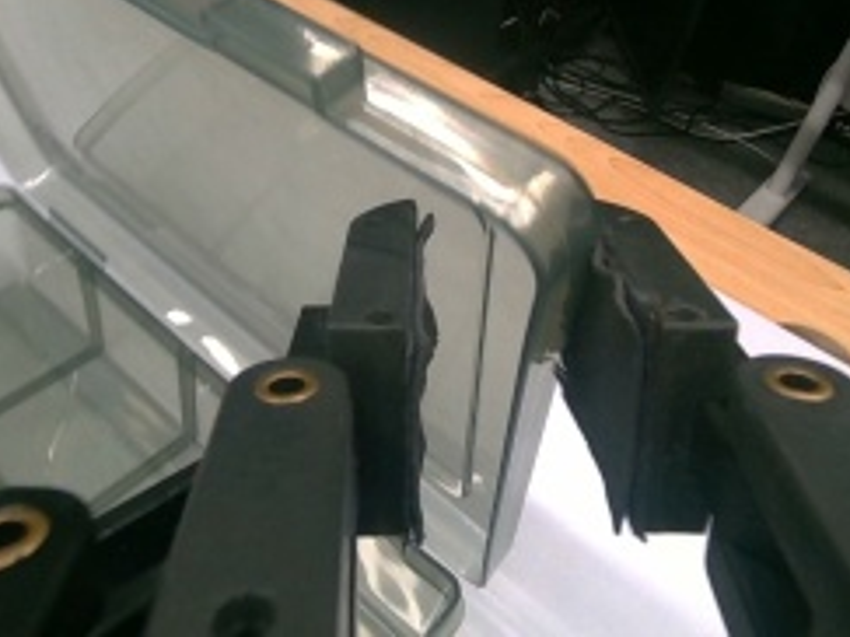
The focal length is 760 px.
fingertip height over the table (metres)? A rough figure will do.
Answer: 0.13 m
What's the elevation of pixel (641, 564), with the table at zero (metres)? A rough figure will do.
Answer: 0.00 m
